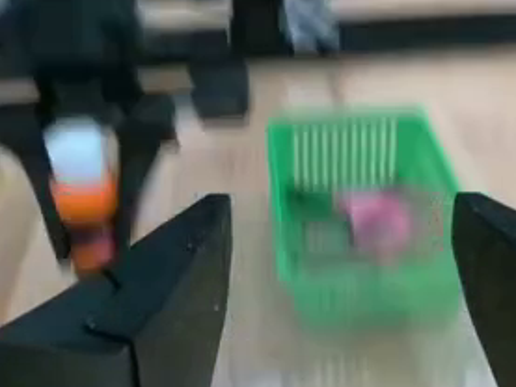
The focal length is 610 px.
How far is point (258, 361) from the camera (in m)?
0.326
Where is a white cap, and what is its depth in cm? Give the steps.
Pixel: (75, 136)
Opposite edges: (75, 120), (75, 181)
Size in the image = 181 − 120 = 61 px
Real size ≈ 3.1 cm
Depth = focal length × real size ÷ size in the image = 610 × 3.1 ÷ 61 = 31.0 cm
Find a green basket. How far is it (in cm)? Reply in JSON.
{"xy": [360, 149], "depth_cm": 43.5}
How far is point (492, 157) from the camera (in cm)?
47.5
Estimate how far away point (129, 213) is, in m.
0.316
